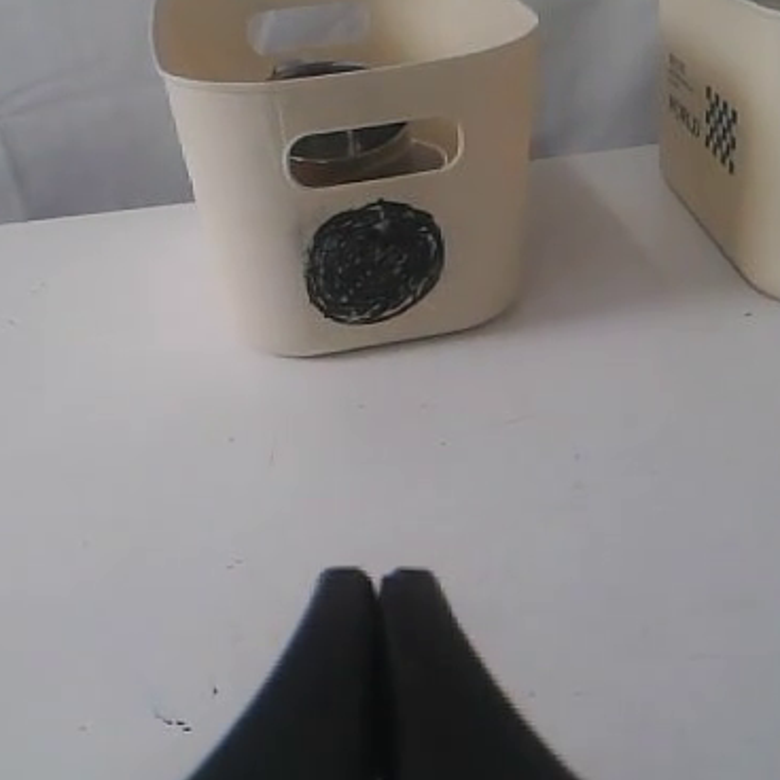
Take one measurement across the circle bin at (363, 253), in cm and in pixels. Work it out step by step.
Physical size ≈ 15.8 cm
Edge pixels: (191, 175), (531, 125)
Apparent size = √((531 − 191)² + (175 − 125)²) = 344 px
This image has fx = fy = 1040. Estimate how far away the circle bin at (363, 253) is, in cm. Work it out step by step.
Distance = focal length × physical size / apparent size = 1040 × 15.8 / 344 = 47.8 cm
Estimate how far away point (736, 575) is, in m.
0.372
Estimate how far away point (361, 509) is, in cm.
42.2
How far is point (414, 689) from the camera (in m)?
0.089
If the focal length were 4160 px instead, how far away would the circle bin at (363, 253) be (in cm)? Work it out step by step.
Distance = focal length × physical size / apparent size = 4160 × 15.8 / 344 = 191.1 cm
